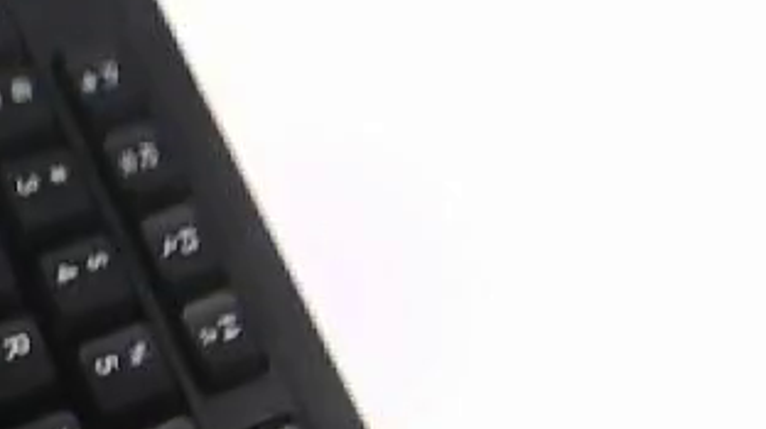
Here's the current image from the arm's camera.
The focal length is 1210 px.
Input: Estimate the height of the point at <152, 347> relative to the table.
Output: 24 millimeters
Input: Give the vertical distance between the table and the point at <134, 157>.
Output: 25 millimeters
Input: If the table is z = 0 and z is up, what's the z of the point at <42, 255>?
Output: 22 millimeters
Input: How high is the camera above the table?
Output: 232 millimeters
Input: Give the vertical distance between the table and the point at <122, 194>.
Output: 24 millimeters
